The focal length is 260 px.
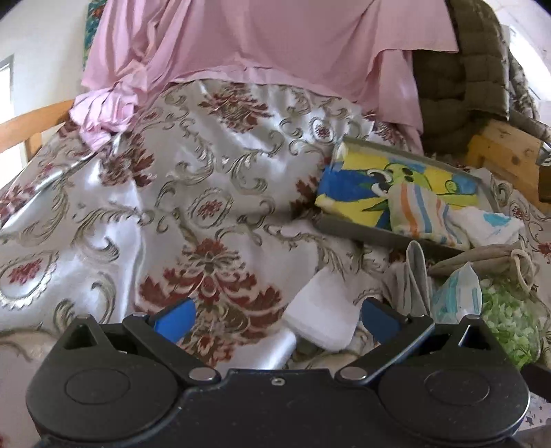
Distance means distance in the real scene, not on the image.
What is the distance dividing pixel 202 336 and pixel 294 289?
11.0 centimetres

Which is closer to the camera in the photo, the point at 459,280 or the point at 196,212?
the point at 459,280

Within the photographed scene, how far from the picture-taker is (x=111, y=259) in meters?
0.212

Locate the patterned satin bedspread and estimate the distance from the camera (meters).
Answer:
[193,193], 0.371 meters

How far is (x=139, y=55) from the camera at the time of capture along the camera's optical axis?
615mm

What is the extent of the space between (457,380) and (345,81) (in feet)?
3.149

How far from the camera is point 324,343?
187 millimetres

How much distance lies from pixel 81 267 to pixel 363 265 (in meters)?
0.319

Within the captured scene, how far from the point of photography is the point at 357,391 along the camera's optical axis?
0.164 ft

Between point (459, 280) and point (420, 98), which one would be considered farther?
point (420, 98)

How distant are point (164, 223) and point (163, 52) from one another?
26.30 inches

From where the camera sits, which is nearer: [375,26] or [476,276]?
[476,276]

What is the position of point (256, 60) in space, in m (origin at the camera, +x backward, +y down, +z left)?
(-0.679, -0.564, 0.069)

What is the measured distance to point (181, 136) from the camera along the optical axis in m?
0.415

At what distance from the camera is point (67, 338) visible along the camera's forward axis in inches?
2.49

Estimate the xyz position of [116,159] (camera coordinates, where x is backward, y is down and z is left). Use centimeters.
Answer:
(-37.1, -13.7, 28.2)

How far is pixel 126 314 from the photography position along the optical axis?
18.9 cm

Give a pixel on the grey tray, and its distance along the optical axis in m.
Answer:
[389,234], 0.327 m

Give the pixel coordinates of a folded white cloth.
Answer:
(322,315)

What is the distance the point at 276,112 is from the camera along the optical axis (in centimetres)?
51.0
